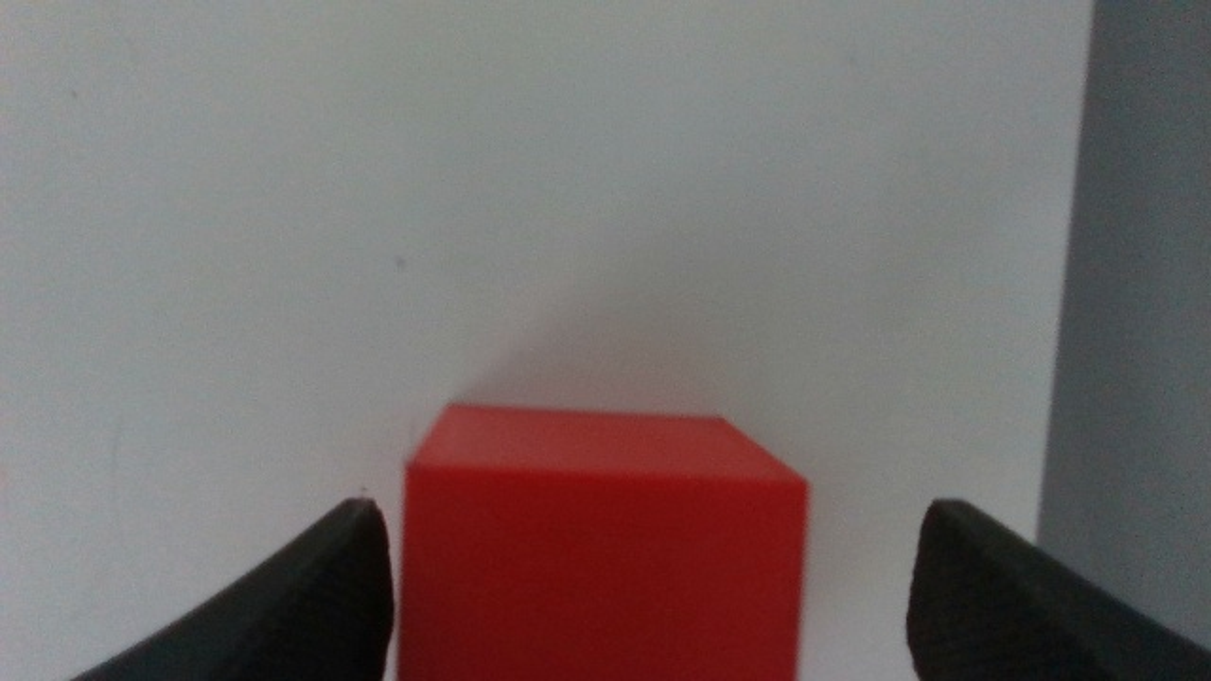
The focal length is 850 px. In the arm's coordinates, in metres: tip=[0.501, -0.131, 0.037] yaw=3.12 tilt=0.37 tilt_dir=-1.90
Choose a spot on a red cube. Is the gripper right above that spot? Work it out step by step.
Red cube: pixel (606, 558)
Where the gripper would land: (645, 575)
Error right in the image ≈ -0.007 m
Error up in the image ≈ 0.004 m
Image right, in the arm's axes = (cos(yaw), sin(yaw)) = (cos(3.12), sin(3.12)) = (-1.000, 0.022)
Image up, in the arm's axes = (-sin(yaw), cos(yaw)) = (-0.022, -1.000)
Move = error right × image right + error up × image up = -0.007 × (-1.000, 0.022) + 0.004 × (-0.022, -1.000) = (0.007, -0.004) m
New position = tip + move = (0.501, -0.131) + (0.007, -0.004) = (0.508, -0.135) m
Length of the move = √(0.007² + (-0.004)²) = 0.008 m
Lined up (within 0.02 m)? 0.008 < 0.02, so yes
